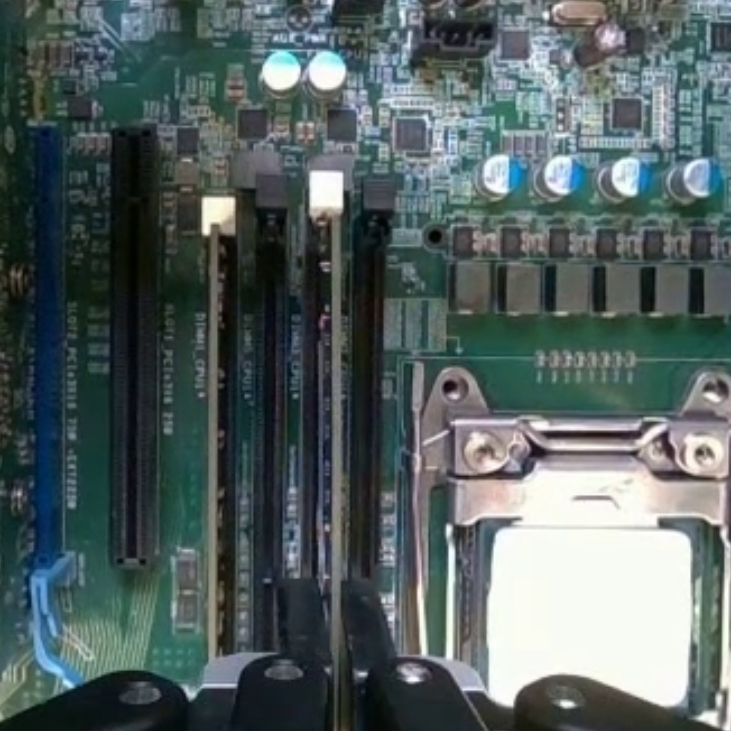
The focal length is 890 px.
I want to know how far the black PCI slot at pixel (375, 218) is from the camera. 174 mm
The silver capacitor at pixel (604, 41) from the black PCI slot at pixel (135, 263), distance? 105 mm
